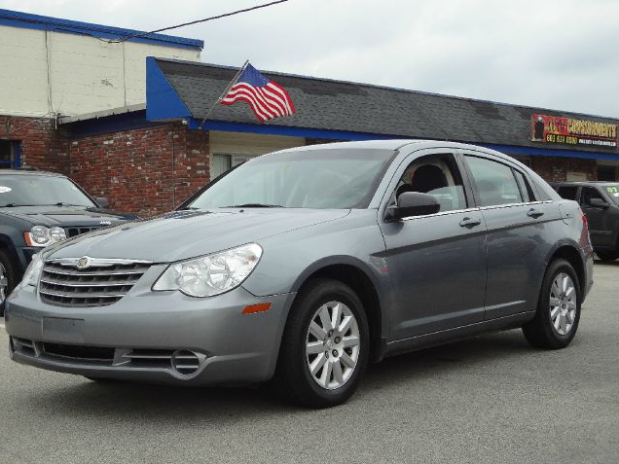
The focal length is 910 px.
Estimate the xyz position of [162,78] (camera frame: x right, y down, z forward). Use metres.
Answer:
(-2.87, -2.99, 17.66)

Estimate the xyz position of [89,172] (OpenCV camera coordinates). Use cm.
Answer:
(-524, -141, 2159)

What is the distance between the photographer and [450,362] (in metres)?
6.89

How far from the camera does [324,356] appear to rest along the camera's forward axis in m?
5.27

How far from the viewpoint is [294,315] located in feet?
16.8

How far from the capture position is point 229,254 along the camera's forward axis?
4.98 meters

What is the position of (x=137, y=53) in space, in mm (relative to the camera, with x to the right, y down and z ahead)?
(-4807, -4984, 25425)

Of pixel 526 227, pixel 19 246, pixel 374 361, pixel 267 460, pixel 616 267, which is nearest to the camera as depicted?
pixel 267 460

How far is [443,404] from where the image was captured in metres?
5.43

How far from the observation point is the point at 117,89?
24.7m

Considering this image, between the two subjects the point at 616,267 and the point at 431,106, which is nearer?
the point at 616,267

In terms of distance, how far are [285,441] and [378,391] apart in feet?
4.39

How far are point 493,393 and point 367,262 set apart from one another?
118 cm

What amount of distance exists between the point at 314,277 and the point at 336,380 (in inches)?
24.5

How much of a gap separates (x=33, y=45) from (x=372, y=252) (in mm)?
19404

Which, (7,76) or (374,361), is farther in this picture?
(7,76)

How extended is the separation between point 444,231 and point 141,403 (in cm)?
231

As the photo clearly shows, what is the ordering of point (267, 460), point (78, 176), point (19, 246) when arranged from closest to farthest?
point (267, 460)
point (19, 246)
point (78, 176)

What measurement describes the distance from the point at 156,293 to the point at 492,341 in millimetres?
3922

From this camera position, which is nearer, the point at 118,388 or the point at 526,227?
the point at 118,388

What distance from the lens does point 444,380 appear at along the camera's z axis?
616 cm

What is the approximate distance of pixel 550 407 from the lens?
532 centimetres

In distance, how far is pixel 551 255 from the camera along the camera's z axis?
7.26 m
